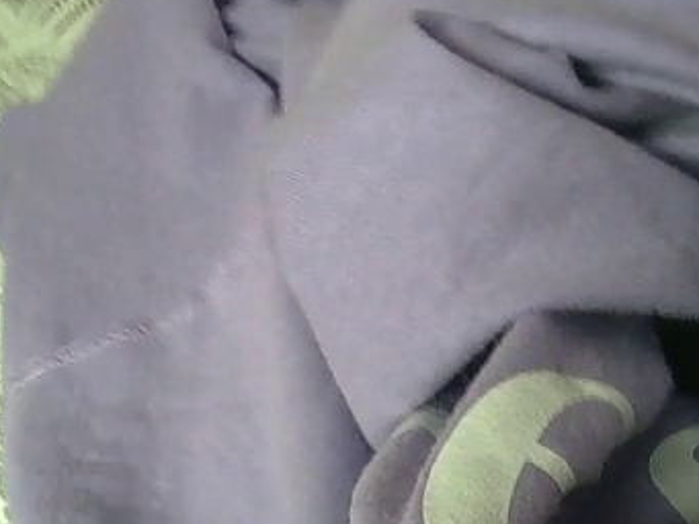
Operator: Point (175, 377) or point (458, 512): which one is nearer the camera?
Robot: point (458, 512)
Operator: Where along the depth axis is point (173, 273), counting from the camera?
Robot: 226 millimeters
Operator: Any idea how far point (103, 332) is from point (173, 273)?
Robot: 25 millimeters
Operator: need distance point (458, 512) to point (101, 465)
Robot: 146 millimeters
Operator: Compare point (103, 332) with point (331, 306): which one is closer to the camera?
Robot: point (331, 306)
